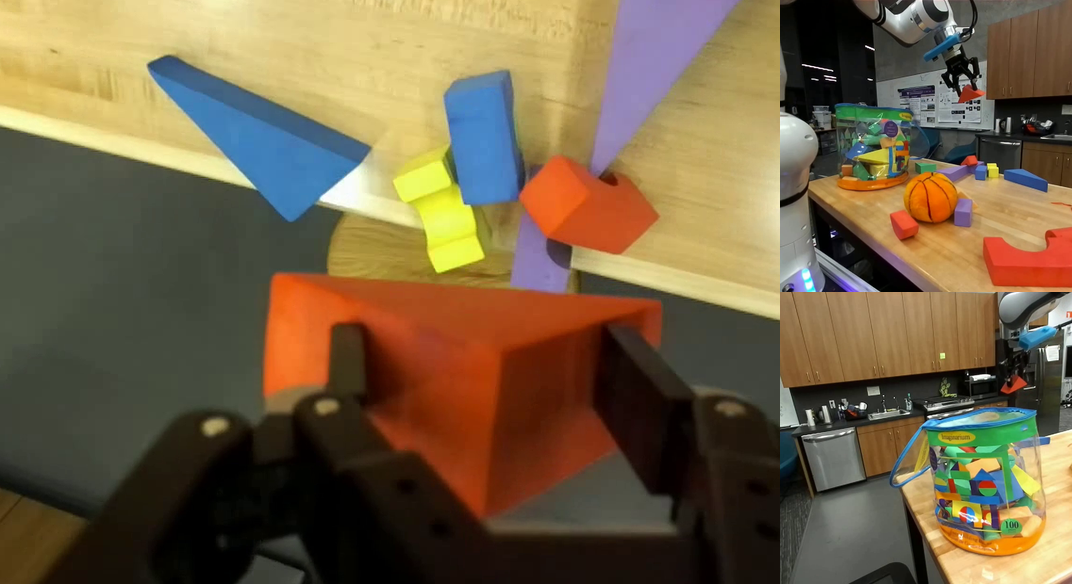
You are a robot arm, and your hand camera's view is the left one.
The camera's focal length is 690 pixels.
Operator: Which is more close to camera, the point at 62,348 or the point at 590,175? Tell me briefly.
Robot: That's the point at 590,175.
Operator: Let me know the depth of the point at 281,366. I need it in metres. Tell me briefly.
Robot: It's roughly 0.180 metres from the lens.
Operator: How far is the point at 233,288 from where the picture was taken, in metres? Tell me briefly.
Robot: About 1.789 metres.
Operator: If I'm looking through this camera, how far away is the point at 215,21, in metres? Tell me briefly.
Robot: I'd say 0.480 metres.
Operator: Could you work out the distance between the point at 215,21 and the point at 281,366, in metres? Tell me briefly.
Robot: Roughly 0.378 metres in a straight line.
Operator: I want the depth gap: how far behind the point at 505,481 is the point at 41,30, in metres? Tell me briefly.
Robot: It's 0.371 metres farther away.
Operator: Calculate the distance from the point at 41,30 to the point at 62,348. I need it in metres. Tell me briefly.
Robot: Best guess: 1.788 metres.
